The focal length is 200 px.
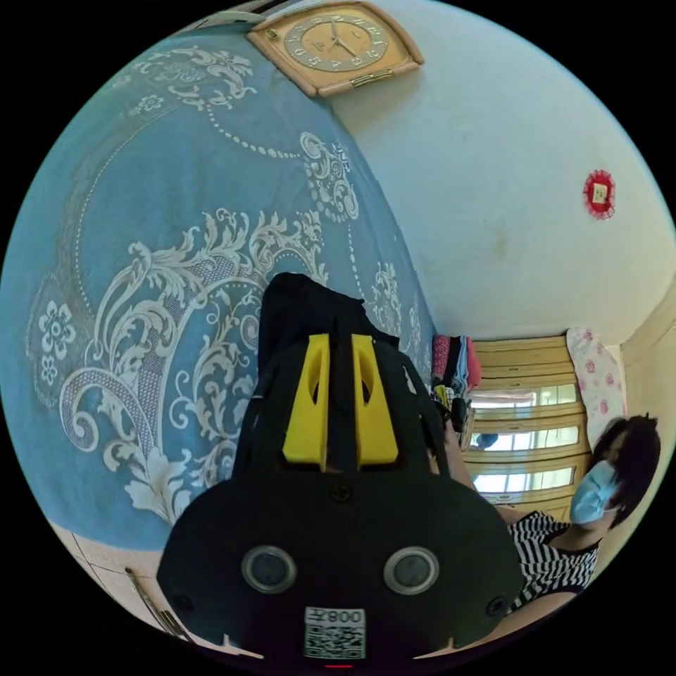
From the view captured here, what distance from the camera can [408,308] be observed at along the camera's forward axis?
1.065 meters

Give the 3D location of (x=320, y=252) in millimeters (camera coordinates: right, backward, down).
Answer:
(-44, -423, -206)

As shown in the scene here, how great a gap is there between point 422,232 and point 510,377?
1.790 m

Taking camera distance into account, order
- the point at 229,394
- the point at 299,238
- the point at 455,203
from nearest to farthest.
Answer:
1. the point at 229,394
2. the point at 299,238
3. the point at 455,203

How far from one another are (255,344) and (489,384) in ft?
7.573

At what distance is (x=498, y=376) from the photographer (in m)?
1.702

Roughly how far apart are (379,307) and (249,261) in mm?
513

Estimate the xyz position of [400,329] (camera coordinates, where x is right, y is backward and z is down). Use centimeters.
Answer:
(28.5, -90.7, -6.3)

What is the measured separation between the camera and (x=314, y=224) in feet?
1.321

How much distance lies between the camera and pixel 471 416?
52.37 inches

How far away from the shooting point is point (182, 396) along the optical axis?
176 mm

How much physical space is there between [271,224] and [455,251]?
118.8 cm

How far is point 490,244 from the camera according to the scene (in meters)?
0.909

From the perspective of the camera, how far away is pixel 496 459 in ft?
4.650

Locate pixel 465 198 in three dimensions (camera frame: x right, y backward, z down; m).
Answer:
(0.632, -0.711, -0.721)

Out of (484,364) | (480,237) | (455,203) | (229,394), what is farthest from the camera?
(484,364)

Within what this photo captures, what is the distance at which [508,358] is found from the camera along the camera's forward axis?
1.696 meters

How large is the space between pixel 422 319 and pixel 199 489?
153.7 centimetres

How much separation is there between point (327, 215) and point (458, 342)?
5.428 ft

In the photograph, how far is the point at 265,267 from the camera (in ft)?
0.963

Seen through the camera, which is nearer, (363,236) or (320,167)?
(320,167)

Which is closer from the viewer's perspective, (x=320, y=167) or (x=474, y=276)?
(x=320, y=167)

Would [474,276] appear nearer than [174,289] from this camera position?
No
